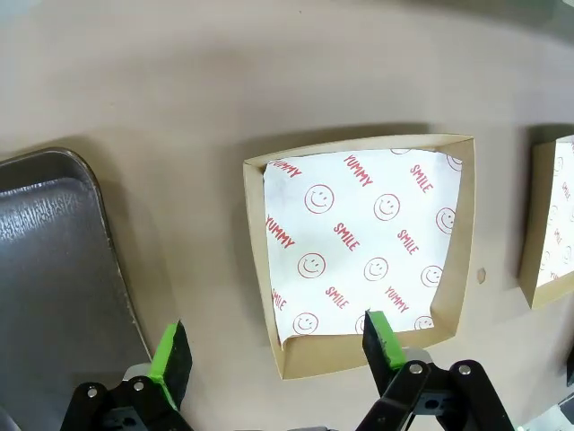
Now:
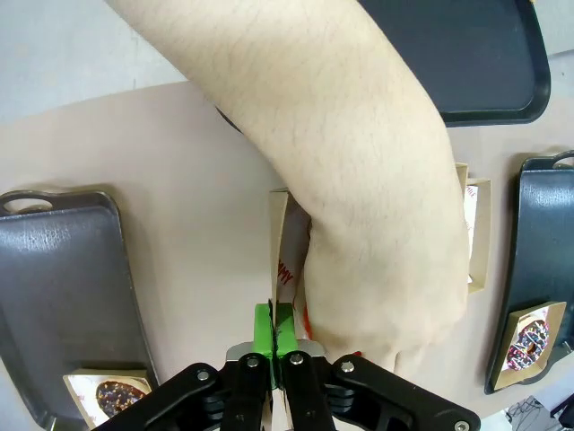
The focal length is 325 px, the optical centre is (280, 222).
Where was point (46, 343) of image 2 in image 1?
[23, 384]
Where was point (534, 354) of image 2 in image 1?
out of view
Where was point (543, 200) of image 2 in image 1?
out of view
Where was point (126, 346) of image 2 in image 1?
hidden
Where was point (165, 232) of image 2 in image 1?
[186, 214]
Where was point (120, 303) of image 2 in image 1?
[118, 334]
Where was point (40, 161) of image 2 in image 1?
out of view
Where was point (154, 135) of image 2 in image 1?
[161, 39]
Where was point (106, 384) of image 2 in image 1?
out of view
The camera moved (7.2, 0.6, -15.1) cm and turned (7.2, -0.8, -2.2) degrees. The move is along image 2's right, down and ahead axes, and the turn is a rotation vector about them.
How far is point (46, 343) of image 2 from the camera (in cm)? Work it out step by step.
In image 1: (23, 384)
Lens distortion: too large to triangulate
Depth: about 35.2 cm
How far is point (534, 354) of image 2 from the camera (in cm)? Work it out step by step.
In image 1: out of view, so can't triangulate
Depth: about 38.8 cm
